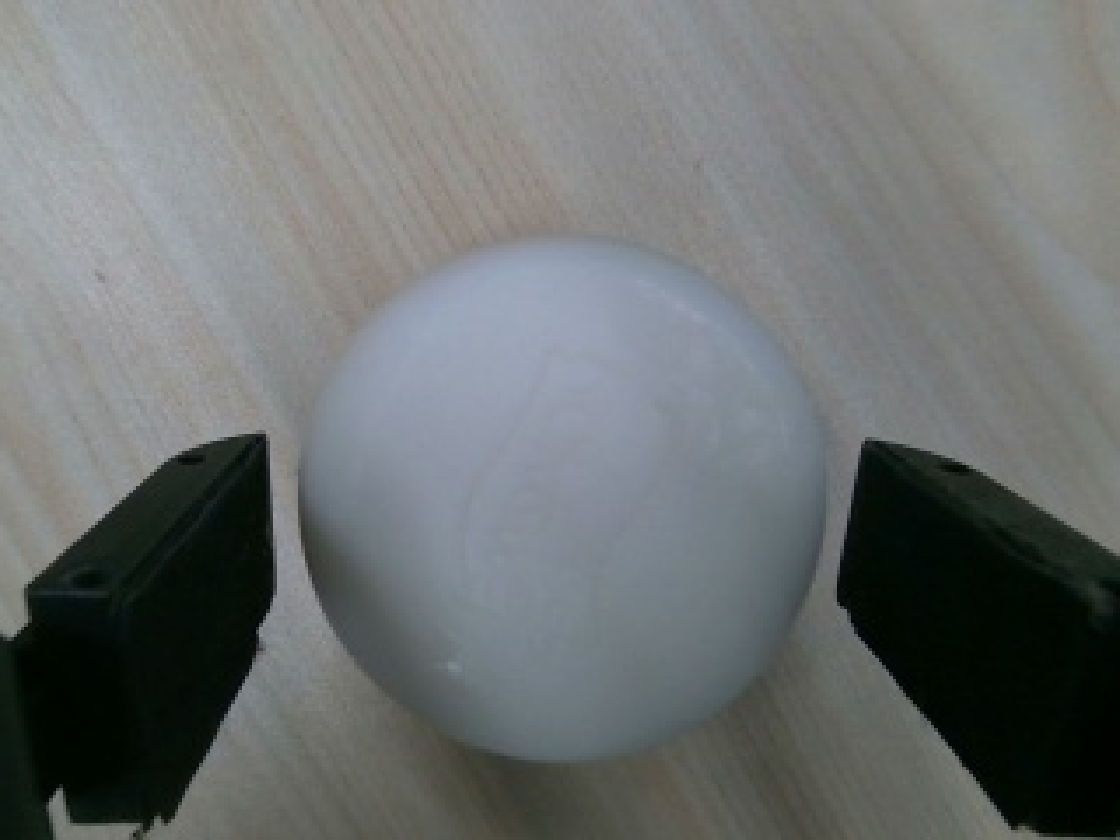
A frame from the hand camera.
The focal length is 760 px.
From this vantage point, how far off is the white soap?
8.8 cm.

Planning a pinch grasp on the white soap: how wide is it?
6.3 cm.

